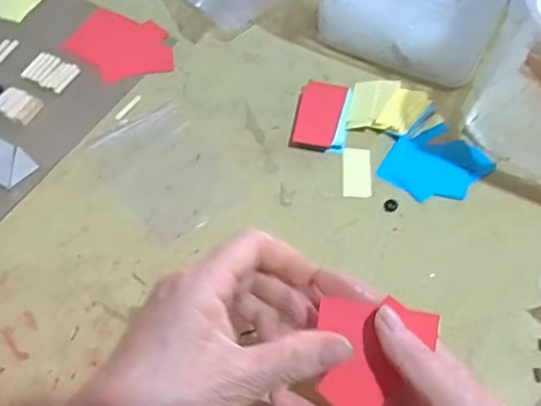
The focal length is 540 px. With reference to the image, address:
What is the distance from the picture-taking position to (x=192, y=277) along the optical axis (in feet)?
0.844

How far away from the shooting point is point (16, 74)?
1.536 feet

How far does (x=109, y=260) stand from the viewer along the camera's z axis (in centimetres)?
38.1

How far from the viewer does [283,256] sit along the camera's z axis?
28.6cm

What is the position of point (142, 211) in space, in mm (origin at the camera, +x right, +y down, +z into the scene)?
(-94, 6, 401)

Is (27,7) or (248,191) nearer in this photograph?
(248,191)

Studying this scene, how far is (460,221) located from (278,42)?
234 mm

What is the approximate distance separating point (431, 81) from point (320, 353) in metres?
0.316

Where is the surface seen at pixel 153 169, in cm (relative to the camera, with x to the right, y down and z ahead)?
(-9.1, -2.6, 42.0)

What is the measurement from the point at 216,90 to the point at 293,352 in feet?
0.929

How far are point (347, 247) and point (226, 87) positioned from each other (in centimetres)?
18.2

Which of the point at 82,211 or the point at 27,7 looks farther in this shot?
the point at 27,7

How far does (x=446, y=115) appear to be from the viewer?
458mm

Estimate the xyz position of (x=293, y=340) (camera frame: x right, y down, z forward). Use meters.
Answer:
(0.011, 0.063, 0.249)

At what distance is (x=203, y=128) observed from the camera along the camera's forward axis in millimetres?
445

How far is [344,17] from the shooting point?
0.470 meters

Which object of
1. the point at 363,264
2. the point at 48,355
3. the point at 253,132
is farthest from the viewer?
the point at 253,132

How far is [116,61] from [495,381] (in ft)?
1.281

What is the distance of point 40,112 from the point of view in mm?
449

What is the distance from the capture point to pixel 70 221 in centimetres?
39.5

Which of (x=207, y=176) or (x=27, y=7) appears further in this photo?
(x=27, y=7)

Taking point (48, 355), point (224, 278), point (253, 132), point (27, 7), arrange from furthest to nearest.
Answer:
point (27, 7), point (253, 132), point (48, 355), point (224, 278)

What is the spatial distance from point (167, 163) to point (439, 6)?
0.853 ft
